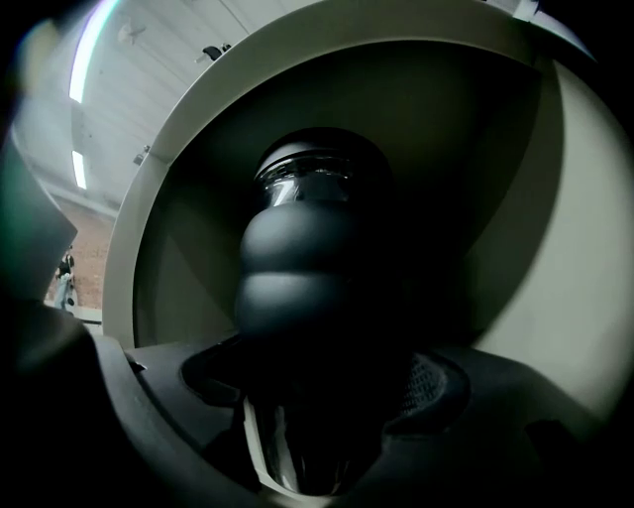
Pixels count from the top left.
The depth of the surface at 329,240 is 0.072 m.
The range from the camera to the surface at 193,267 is 0.114 m.
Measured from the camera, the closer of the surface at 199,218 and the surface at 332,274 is the surface at 332,274.
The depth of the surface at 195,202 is 0.113 m.
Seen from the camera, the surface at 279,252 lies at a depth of 0.075 m.
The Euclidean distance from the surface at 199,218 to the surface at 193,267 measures 0.046 m.
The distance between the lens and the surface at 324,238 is 0.072 m.
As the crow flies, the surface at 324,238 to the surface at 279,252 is 0.024 m.
